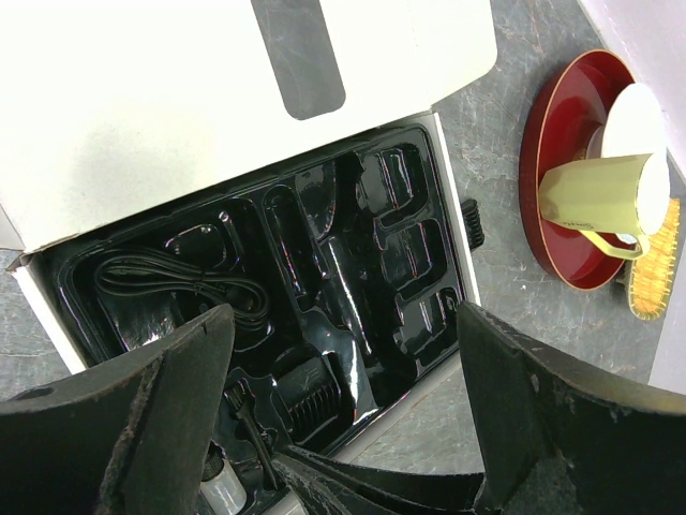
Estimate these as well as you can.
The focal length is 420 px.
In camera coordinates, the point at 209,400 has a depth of 12.1 centimetres.
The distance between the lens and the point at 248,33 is 22.1 centimetres.
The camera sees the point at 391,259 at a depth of 31.9 centimetres.
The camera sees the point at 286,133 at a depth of 24.1 centimetres.
